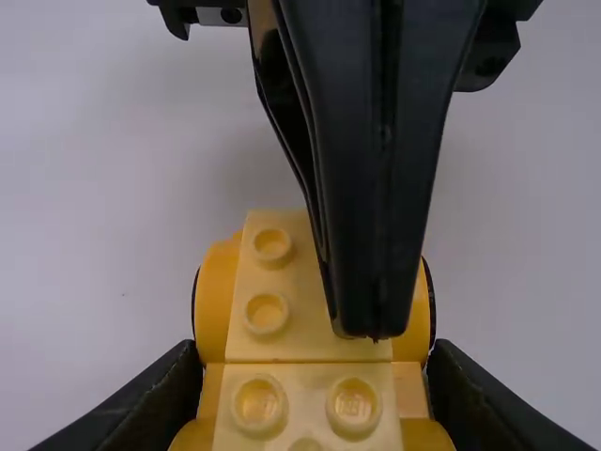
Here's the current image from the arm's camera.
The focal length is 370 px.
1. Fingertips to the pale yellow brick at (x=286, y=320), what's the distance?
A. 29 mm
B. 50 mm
A
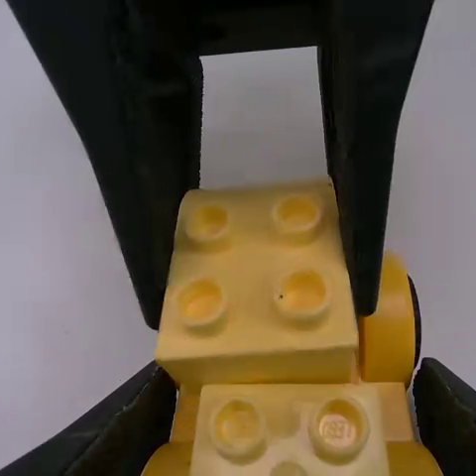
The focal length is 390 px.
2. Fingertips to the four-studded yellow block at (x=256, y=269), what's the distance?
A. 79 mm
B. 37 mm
B
